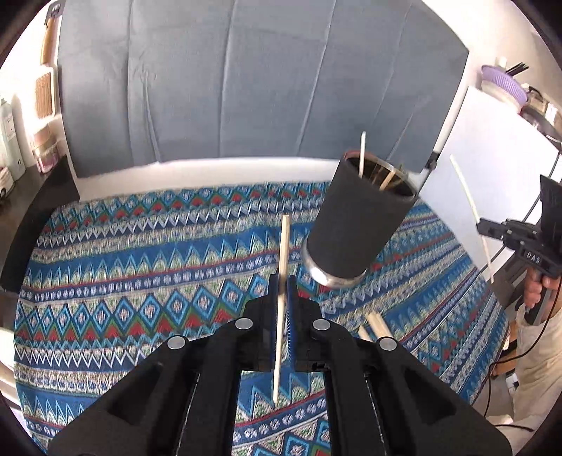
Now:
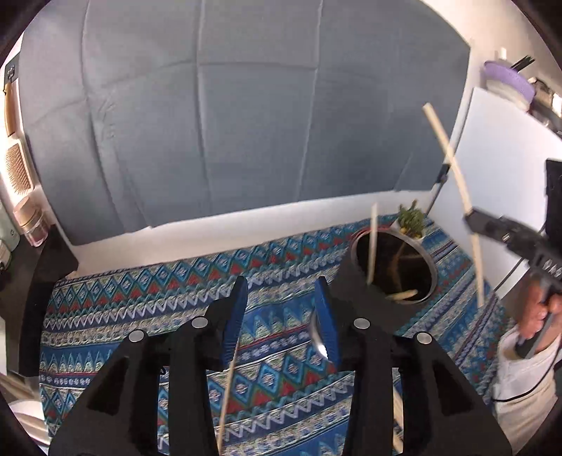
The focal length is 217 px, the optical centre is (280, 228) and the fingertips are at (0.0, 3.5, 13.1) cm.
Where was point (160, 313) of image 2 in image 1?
[161, 227]
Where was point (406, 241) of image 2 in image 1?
[390, 170]
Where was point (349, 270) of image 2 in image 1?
[343, 170]
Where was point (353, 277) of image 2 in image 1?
[346, 174]
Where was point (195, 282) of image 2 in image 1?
[198, 203]
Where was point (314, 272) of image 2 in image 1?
[307, 209]
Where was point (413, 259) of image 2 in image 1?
[397, 185]
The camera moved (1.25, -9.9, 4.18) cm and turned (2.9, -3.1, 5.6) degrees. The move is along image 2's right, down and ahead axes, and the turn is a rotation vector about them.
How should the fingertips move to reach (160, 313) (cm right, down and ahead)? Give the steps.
Same point in image 1: (161, 227)
Lens distortion: too large to triangulate
Estimated depth ≈ 28.1 cm
Right of the camera ≈ -18.6 cm
Down from the camera ≈ 13.1 cm
Offset = (right, down, depth) - fingertips = (-18.6, 13.1, 28.1) - (0.0, 3.5, 13.1) = (-18.6, 9.6, 15.0) cm
Between the fingers? no
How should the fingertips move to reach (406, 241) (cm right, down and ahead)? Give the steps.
Same point in image 1: (390, 170)
Lens distortion: too large to triangulate
Estimated depth ≈ 22.4 cm
Right of the camera ≈ 14.8 cm
Down from the camera ≈ 1.6 cm
Offset = (right, down, depth) - fingertips = (14.8, 1.6, 22.4) - (0.0, 3.5, 13.1) = (14.8, -1.9, 9.3) cm
Between the fingers? no
